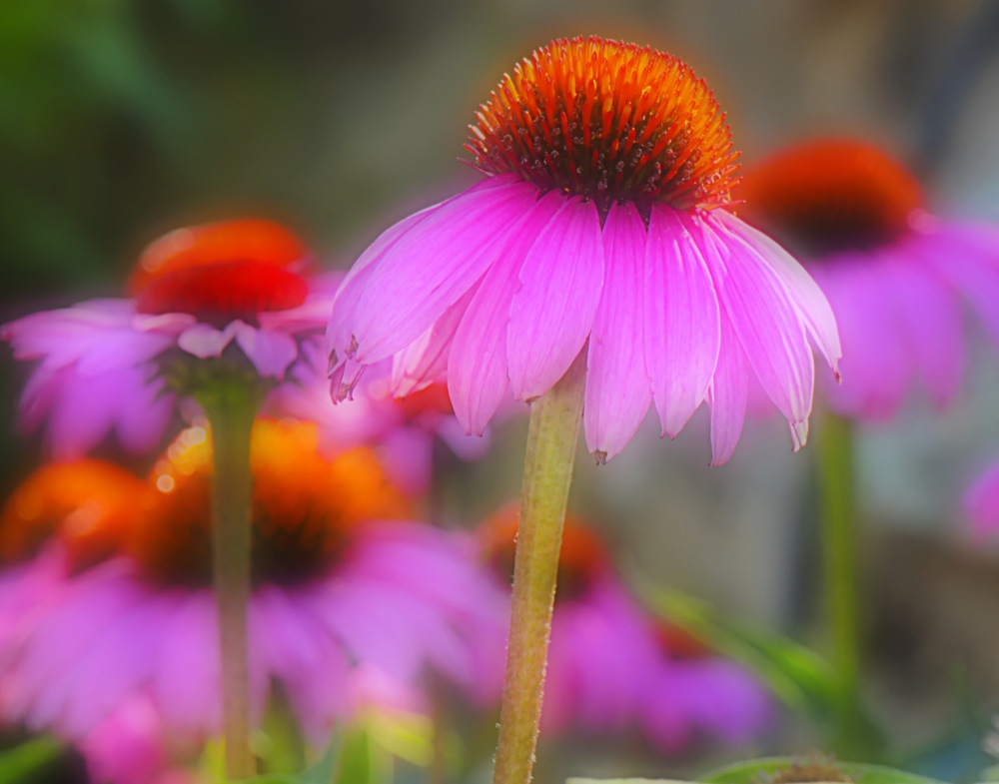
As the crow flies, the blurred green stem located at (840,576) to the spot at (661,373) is 5 inches.
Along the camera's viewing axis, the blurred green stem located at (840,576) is 11 inches out.
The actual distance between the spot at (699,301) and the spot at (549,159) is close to 1 inch.
